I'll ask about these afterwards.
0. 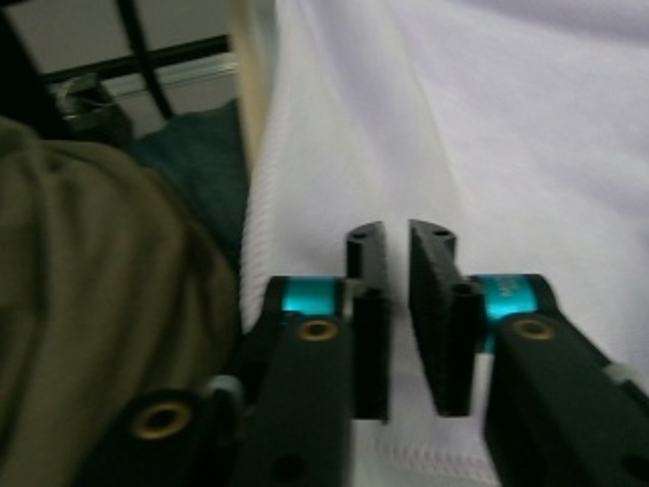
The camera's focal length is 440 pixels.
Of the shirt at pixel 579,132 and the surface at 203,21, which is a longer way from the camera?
I think the surface at 203,21.
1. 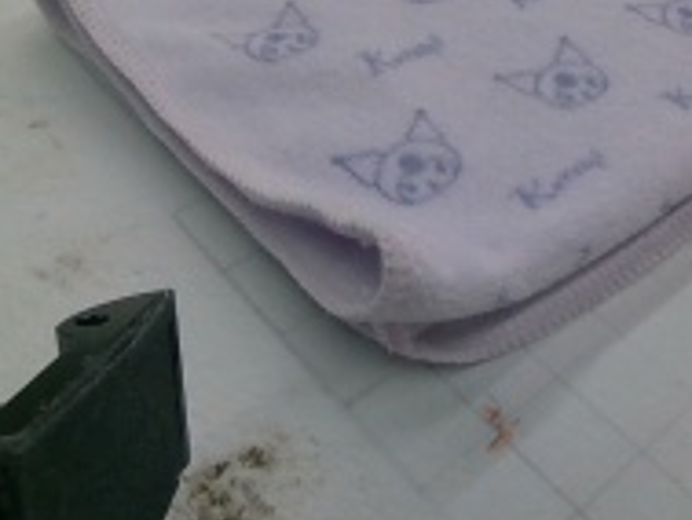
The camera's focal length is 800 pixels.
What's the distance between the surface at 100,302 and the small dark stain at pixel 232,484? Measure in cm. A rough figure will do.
They're about 6 cm apart.
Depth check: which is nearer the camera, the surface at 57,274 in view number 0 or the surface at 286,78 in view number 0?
That would be the surface at 286,78 in view number 0.
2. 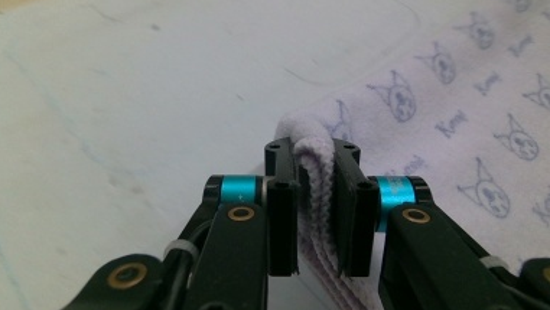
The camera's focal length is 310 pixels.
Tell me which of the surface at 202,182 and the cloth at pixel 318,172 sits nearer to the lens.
Closer: the cloth at pixel 318,172
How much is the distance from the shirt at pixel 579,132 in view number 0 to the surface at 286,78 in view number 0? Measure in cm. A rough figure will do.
roughly 14 cm
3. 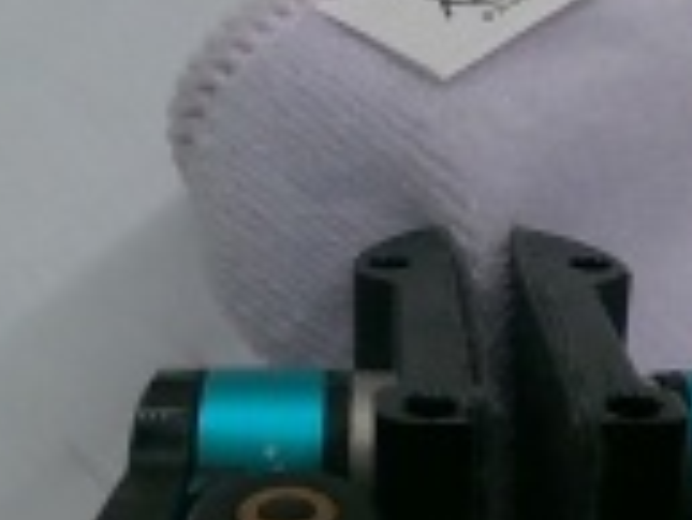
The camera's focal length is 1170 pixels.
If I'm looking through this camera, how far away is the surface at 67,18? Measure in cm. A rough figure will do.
18 cm, roughly.
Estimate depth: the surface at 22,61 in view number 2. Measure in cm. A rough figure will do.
21 cm from the camera.
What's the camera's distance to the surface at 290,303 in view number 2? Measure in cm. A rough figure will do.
About 14 cm.
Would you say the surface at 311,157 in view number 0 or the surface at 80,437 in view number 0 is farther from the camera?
Farther: the surface at 80,437 in view number 0
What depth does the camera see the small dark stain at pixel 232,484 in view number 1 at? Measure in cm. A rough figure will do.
The depth is 16 cm.
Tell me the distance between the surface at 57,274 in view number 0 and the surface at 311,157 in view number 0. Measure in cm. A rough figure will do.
It's about 15 cm.
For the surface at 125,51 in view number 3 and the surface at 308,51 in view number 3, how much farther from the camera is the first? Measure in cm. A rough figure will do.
My estimate is 5 cm.
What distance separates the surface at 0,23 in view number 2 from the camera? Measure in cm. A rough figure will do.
Around 24 cm.
